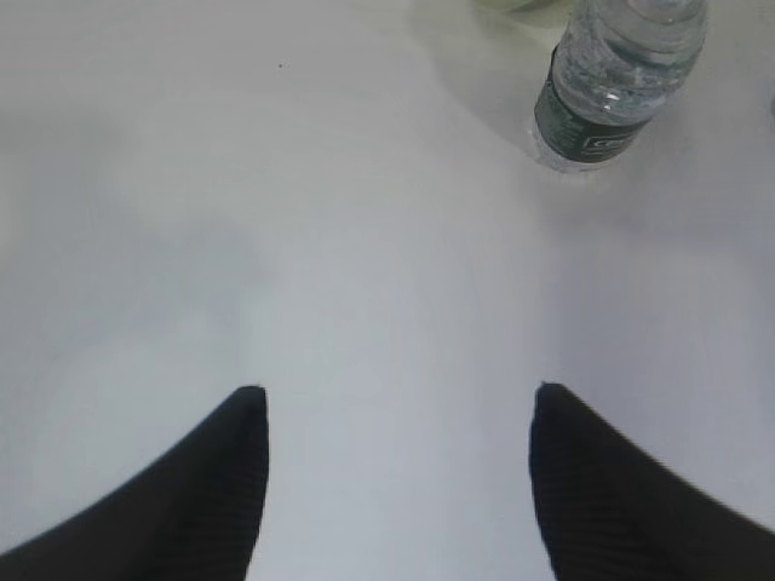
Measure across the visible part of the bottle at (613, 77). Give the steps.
Actual size ≈ 5.6 cm
Edge pixels: (555, 51), (665, 100)
Apparent size = √((665 − 555)² + (100 − 51)²) = 120 px
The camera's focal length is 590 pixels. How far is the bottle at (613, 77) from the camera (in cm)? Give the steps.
Distance = focal length × actual size ÷ apparent size = 590 × 5.6 ÷ 120 = 27.5 cm
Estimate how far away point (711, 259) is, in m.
0.357
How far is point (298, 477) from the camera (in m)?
0.363
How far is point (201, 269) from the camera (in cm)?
38.9
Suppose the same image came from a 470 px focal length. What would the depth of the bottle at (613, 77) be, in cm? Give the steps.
Distance = focal length × actual size ÷ apparent size = 470 × 5.6 ÷ 120 = 21.9 cm
